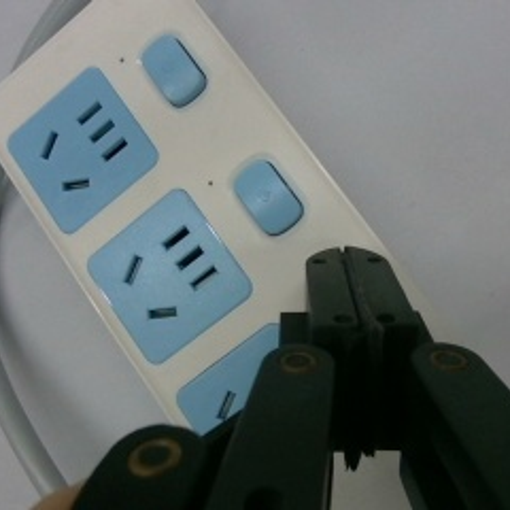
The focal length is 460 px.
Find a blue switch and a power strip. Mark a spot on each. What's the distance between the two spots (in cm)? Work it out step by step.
Blue switch: at (179, 79), depth ~ 11.7 cm
Power strip: at (185, 198), depth ~ 11.7 cm
Difference across the image ~ 3.1 cm
Depth difference = 11.7 - 11.7 = 0.0 cm
Total distance = sqrt(difference across the image**2 + depth difference**2) = sqrt(3.1**2 + 0.0**2) = 3.1 cm
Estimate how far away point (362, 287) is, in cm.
8.3
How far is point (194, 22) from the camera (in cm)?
11.8
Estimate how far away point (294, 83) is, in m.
0.143
